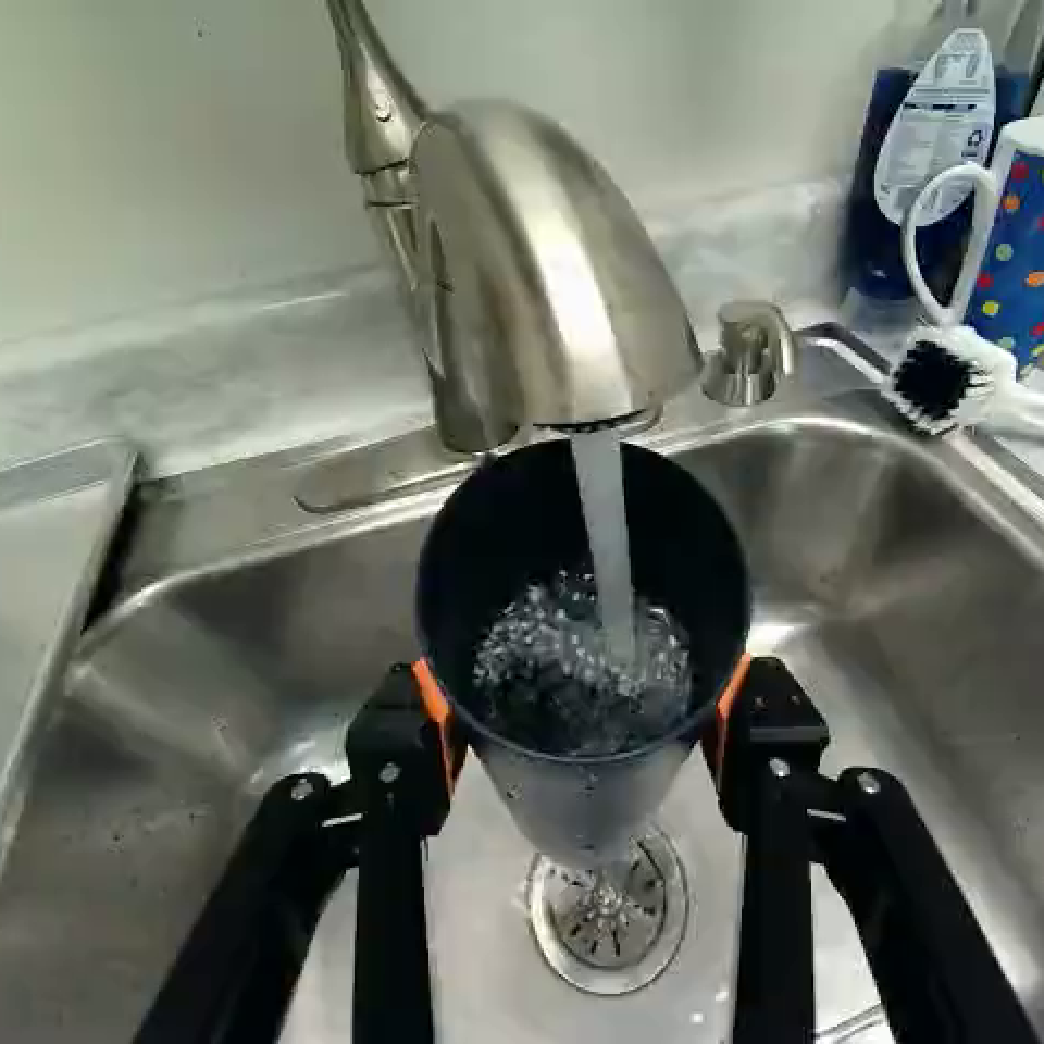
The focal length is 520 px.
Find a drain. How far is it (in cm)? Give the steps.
Position in the image: (610, 925)
Edge pixels: (535, 935), (688, 900)
Size in the image = √((688 - 535)² + (935 - 900)²) = 157 px
Actual size ≈ 11.0 cm
Distance = focal length × actual size / size in the image = 520 × 11.0 / 157 = 36.4 cm
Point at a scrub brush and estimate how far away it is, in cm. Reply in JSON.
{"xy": [953, 379], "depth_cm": 31.1}
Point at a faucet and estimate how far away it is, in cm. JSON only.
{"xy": [542, 299], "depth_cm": 10.7}
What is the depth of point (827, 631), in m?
0.456
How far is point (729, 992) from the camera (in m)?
0.333
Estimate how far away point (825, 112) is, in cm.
37.2
